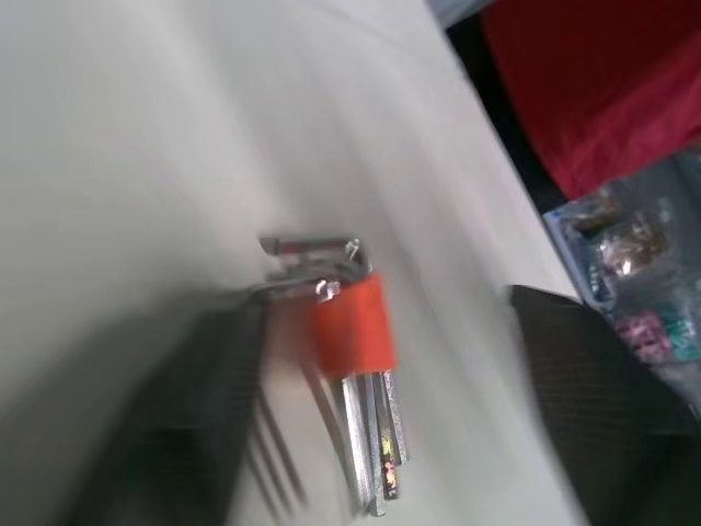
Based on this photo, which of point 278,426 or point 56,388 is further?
point 278,426

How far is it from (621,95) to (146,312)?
670mm

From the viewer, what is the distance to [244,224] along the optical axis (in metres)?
0.118

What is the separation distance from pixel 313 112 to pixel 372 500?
0.470 ft

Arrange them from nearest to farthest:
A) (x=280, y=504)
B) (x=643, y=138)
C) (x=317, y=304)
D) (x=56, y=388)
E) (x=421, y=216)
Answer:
(x=56, y=388)
(x=280, y=504)
(x=317, y=304)
(x=421, y=216)
(x=643, y=138)

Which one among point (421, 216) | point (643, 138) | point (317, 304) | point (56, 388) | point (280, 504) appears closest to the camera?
point (56, 388)

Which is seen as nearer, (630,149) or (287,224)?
(287,224)

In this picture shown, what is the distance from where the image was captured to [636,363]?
0.069m

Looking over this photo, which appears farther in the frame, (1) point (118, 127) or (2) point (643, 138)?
(2) point (643, 138)

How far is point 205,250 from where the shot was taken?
0.104m

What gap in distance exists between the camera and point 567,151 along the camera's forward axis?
0.622 meters

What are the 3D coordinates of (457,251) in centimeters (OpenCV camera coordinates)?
(6.1, -0.9, 25.0)

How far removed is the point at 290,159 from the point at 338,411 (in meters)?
0.085

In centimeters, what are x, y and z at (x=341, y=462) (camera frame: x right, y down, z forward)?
(-0.3, 5.2, 11.3)

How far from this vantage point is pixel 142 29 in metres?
0.118

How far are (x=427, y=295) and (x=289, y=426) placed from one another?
0.107 m

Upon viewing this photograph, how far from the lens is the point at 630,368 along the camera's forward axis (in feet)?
0.224

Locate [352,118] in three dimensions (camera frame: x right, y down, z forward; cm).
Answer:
(0.0, -7.1, 20.7)

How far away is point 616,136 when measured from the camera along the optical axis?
600 mm

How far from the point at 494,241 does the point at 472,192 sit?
4.1cm

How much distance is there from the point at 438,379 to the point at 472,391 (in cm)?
3.0

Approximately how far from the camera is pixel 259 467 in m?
0.094

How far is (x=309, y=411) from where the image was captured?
111mm
